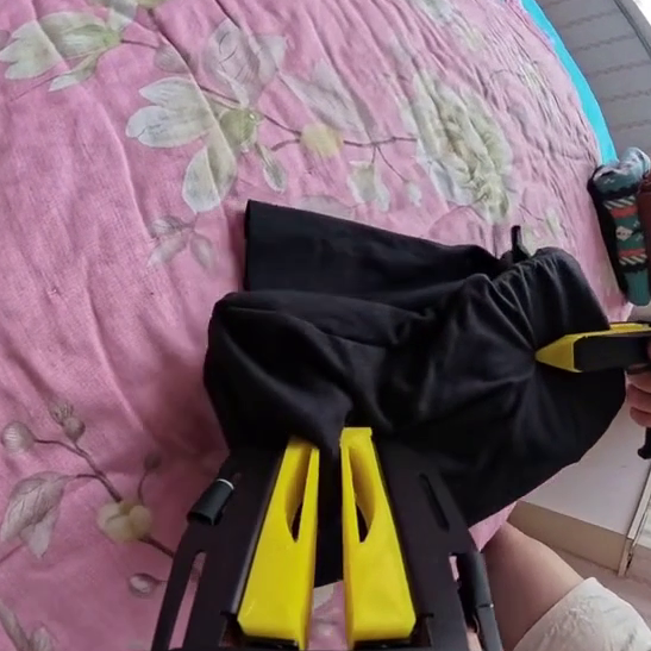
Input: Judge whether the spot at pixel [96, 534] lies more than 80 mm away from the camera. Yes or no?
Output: Yes
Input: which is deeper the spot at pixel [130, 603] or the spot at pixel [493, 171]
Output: The spot at pixel [493, 171]
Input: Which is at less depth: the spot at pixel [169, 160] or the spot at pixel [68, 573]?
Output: The spot at pixel [68, 573]
